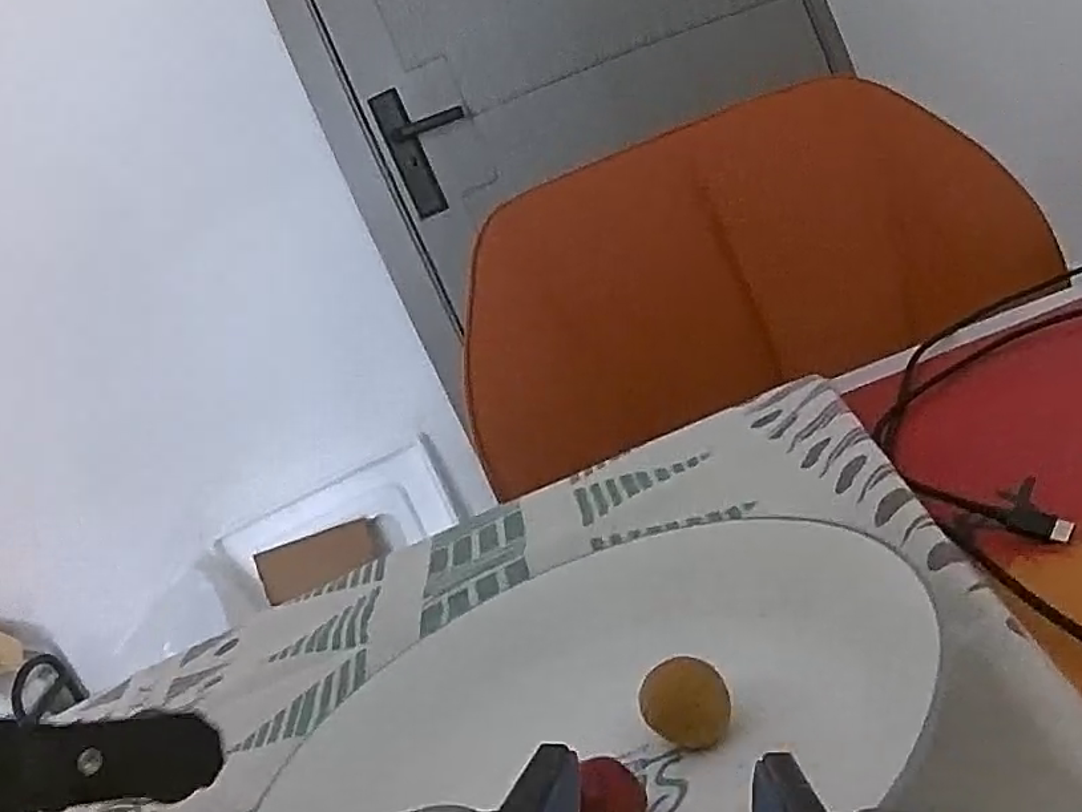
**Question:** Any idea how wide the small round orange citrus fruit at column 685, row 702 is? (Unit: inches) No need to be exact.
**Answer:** approximately 1 in

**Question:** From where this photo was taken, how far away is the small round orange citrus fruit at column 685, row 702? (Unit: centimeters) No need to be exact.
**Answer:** approximately 28 cm

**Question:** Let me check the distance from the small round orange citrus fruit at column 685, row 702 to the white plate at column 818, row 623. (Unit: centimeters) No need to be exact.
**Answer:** approximately 4 cm

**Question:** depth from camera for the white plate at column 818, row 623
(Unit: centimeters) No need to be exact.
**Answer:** approximately 28 cm

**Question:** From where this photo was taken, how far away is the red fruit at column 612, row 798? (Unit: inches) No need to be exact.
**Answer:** approximately 10 in

